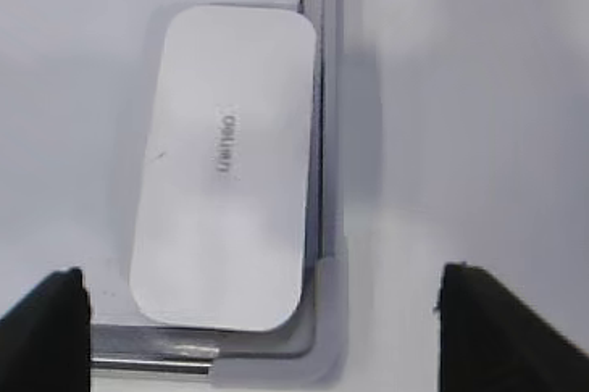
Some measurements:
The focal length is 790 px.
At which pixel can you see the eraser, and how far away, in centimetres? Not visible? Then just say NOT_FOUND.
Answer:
(221, 165), 29.0 cm
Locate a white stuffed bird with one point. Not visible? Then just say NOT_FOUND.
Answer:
NOT_FOUND
